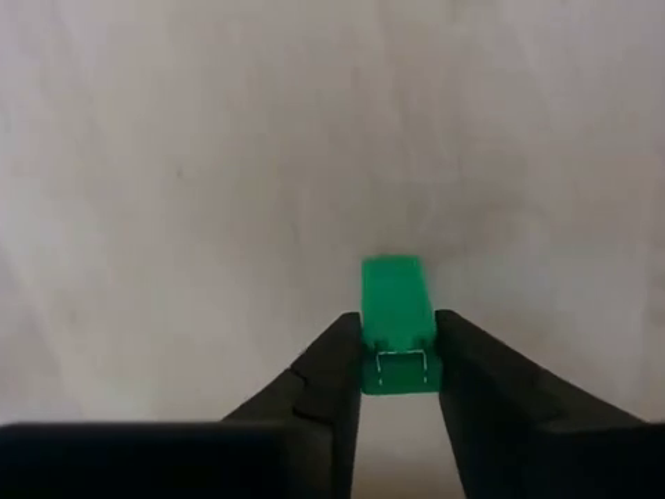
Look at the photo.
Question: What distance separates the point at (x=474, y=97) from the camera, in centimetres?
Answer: 10.5 cm

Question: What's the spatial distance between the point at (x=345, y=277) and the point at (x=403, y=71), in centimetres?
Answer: 5.7 cm

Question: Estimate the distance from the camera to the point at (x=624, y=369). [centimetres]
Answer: 12.6 cm

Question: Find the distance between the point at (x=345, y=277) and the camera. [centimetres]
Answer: 12.8 cm

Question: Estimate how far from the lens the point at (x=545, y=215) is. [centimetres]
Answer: 11.3 cm

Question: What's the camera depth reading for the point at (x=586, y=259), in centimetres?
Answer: 11.5 cm

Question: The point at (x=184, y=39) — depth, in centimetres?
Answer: 11.0 cm

